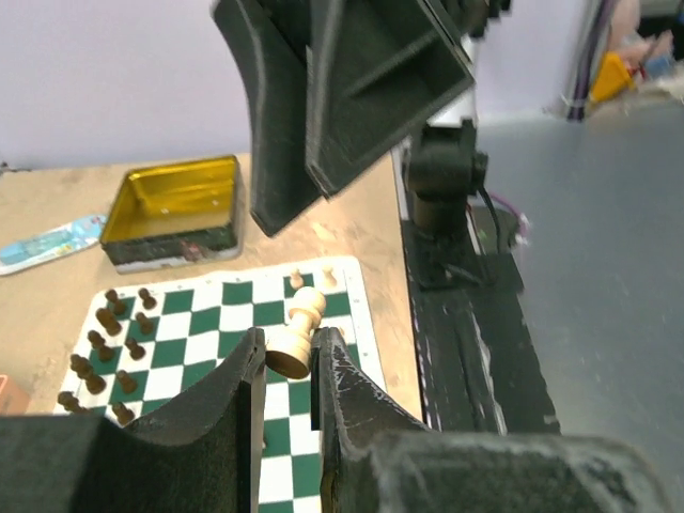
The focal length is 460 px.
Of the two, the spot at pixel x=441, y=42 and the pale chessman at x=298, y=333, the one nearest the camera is the pale chessman at x=298, y=333.
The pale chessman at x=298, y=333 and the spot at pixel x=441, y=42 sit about 12.4 cm from each other.
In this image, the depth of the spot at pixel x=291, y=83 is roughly 19.5 cm.
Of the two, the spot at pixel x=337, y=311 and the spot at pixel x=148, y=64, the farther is the spot at pixel x=148, y=64.
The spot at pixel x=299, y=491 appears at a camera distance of 4.8 cm.
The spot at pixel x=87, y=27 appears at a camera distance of 69.9 cm.
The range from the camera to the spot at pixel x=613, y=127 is 73.0 cm.
